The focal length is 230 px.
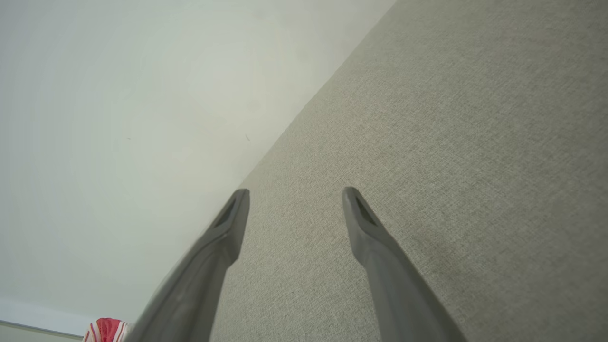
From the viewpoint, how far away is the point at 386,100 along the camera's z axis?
236 mm

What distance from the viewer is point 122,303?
93.1cm

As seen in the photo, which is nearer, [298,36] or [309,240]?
[309,240]

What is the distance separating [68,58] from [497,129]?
2.436 ft

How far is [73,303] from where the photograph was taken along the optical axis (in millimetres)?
876

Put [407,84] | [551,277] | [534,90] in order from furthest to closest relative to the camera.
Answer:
1. [407,84]
2. [534,90]
3. [551,277]

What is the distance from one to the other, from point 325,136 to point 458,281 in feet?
0.66

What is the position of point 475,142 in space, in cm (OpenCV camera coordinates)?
(11.5, -1.9, 15.2)

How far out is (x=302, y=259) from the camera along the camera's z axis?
212 mm

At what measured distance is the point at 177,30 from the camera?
1.591 feet

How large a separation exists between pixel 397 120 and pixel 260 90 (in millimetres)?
451

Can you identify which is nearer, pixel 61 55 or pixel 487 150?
pixel 487 150

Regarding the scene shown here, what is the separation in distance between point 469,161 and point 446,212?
0.123 ft

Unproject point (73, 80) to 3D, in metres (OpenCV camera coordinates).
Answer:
(-0.517, -0.202, 0.496)

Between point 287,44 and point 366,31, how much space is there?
19.5cm

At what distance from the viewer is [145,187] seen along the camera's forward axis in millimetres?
670

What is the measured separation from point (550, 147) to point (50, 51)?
787 mm

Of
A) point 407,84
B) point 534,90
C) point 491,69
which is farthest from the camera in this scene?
point 407,84

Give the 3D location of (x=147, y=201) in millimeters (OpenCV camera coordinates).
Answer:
(-475, 95, 697)

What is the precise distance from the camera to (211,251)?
0.08 m

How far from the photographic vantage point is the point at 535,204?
11.6 cm

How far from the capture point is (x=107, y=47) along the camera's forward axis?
477 millimetres

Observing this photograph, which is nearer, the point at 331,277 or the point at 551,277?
the point at 551,277
